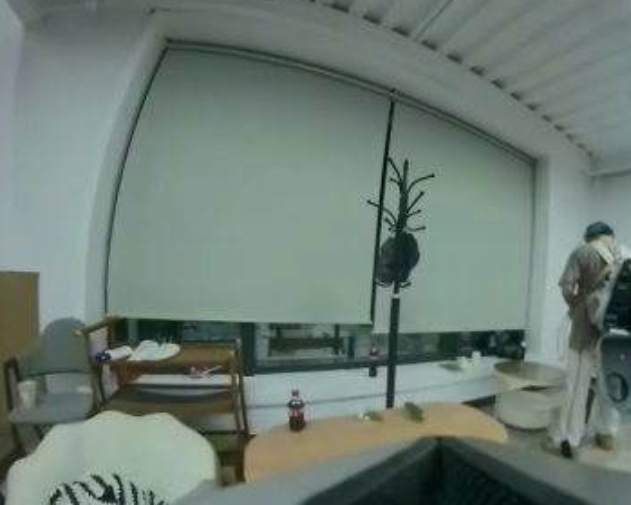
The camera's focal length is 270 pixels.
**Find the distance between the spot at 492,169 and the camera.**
2.11 meters

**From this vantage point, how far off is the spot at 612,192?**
1.91 meters

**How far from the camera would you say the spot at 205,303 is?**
1.68 meters

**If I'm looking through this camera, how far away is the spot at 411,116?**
2.01 meters

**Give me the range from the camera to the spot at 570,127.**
1.88 meters

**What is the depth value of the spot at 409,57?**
1.76 meters

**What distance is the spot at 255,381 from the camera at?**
1.66 meters

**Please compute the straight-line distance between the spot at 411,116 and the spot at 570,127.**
1.72 meters

